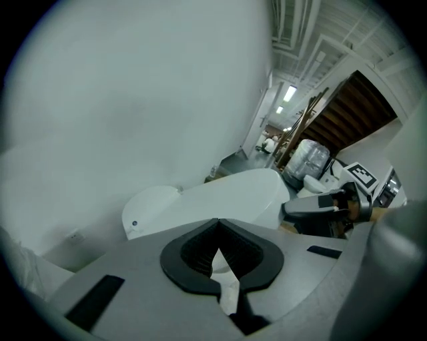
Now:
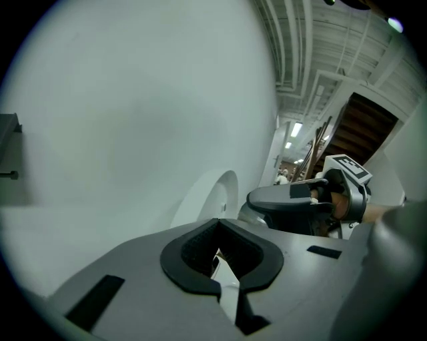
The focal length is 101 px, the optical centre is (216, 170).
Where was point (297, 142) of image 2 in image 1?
[289, 109]
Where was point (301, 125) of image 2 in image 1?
[295, 90]
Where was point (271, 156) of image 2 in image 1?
[259, 116]
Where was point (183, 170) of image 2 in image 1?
[142, 98]
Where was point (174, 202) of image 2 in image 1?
[135, 134]
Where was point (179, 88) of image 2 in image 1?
out of view
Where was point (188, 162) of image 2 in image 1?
[148, 89]
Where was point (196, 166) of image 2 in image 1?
[158, 96]
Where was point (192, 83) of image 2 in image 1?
out of view
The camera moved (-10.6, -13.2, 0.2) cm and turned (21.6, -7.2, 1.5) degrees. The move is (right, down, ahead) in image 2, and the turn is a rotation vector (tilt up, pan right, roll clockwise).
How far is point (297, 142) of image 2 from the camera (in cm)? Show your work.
In image 1: (289, 109)
Lens distortion: too large to triangulate
Depth by eye: about 373.6 cm
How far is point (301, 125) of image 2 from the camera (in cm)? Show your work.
In image 1: (295, 90)
Lens distortion: too large to triangulate
Depth by eye: about 227.6 cm
